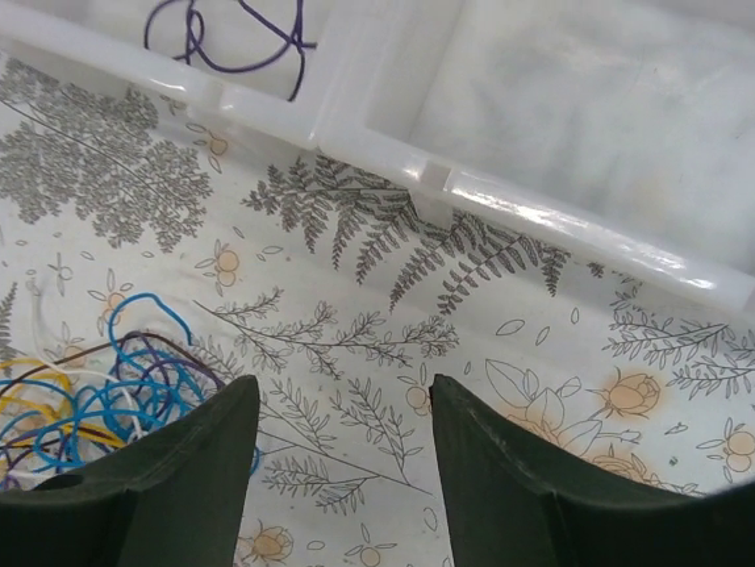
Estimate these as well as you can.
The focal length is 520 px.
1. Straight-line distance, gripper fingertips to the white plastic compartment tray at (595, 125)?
About 5.9 inches straight-line.
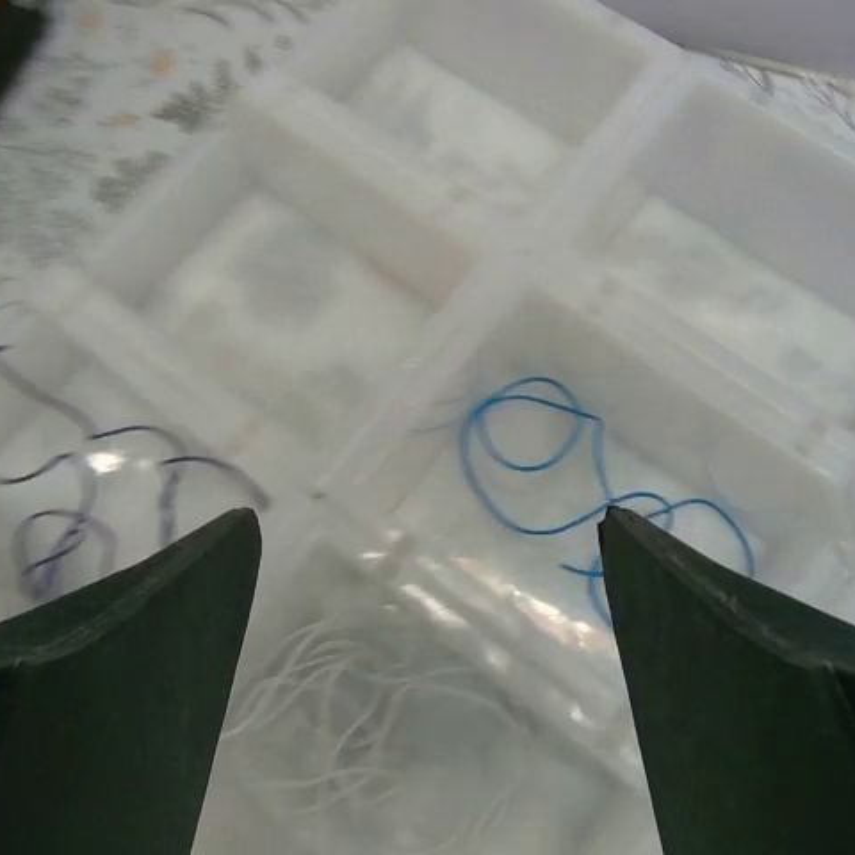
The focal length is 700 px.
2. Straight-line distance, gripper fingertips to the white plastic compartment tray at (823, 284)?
About 10.9 inches straight-line.
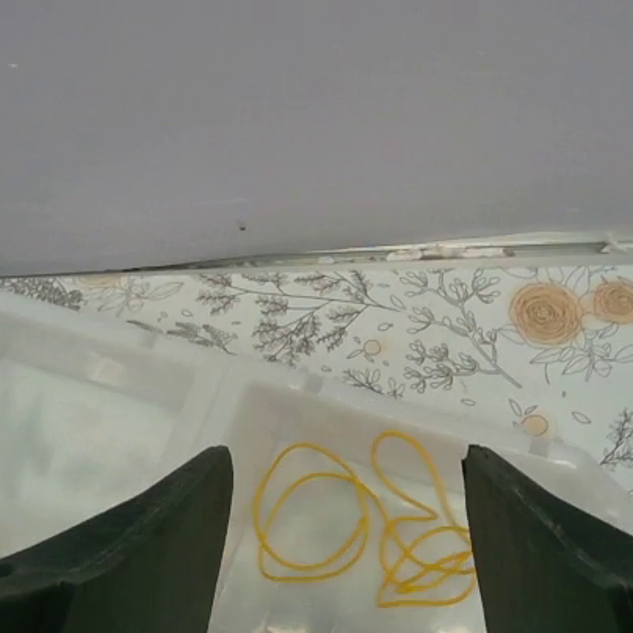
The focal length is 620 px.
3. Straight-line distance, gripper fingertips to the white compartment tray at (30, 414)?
About 9.7 inches straight-line.
